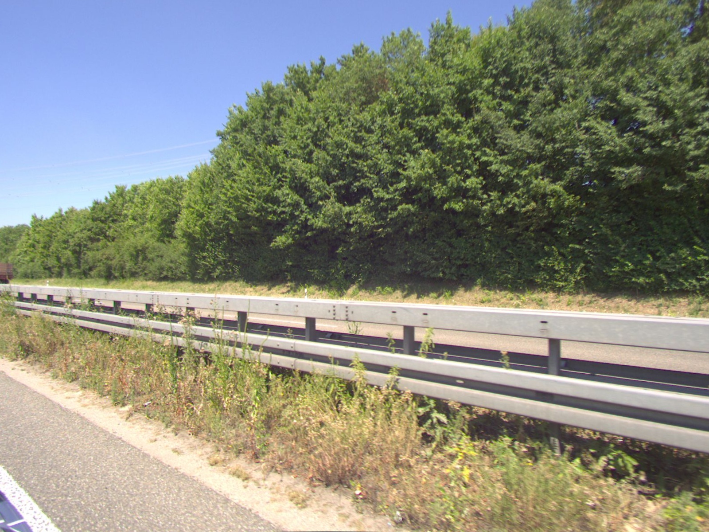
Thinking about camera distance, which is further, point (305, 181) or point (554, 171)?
point (305, 181)

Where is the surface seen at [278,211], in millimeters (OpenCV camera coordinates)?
(-6063, -4202, 35018)

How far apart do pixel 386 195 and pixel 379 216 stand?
1696mm

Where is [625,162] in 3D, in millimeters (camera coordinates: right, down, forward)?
(12340, -4572, 20863)

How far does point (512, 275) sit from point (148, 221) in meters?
53.5

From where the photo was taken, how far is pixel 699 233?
20.7 meters

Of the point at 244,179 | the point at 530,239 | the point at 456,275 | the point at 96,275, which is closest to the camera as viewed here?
the point at 530,239

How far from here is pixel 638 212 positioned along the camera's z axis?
21933 mm

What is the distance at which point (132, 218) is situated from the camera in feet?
215

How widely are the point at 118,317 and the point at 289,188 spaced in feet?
88.9

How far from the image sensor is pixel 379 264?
32.0 metres

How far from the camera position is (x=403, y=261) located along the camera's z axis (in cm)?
3052

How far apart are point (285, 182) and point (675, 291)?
26347mm

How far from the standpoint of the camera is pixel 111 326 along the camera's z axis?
761 centimetres

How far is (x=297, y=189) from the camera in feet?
115

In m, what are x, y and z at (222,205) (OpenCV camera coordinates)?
(-12.01, -5.31, 39.59)

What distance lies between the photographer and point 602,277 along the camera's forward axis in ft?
74.5

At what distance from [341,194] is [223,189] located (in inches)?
577

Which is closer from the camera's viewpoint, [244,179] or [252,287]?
[244,179]

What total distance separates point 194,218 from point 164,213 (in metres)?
9.03

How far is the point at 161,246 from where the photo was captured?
5281 cm

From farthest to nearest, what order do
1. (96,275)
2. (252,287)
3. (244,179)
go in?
(96,275), (252,287), (244,179)

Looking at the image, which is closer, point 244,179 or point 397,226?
point 397,226
